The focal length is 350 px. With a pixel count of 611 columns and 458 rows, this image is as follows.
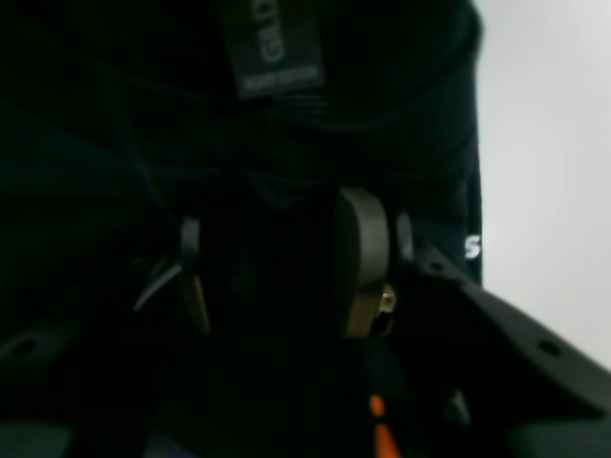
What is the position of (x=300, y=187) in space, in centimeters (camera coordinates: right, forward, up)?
(-0.2, 9.9, 1.2)

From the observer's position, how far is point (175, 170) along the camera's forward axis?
101mm

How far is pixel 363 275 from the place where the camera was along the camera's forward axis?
0.279 feet

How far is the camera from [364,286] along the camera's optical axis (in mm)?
86

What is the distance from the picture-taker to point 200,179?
10.2 centimetres

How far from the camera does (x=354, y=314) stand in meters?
0.089

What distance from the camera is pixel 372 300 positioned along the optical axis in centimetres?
8.8

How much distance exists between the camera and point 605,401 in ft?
0.159

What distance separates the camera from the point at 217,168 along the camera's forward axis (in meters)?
0.101

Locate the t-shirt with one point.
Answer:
(70, 128)

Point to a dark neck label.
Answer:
(274, 52)
